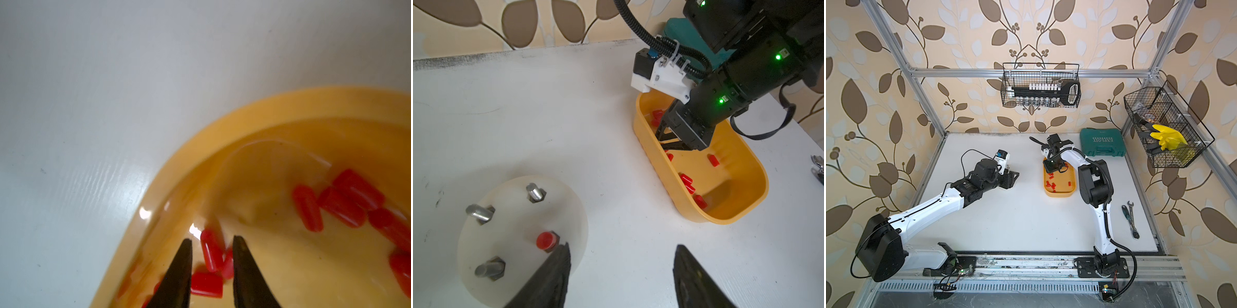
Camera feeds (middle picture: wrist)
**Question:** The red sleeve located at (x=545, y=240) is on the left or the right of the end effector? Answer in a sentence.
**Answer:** The red sleeve located at (x=545, y=240) lies to the gripper's left.

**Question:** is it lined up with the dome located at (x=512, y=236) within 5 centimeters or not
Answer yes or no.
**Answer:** No

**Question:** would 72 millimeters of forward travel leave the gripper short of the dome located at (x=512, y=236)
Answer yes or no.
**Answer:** No

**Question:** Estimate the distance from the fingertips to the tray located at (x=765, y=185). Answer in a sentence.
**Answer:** From the fingertips, the distance to the tray located at (x=765, y=185) comes to 29.7 centimeters.

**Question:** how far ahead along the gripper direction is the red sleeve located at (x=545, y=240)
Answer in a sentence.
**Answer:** The axial distance from the jaws to the red sleeve located at (x=545, y=240) is 2.5 centimeters.

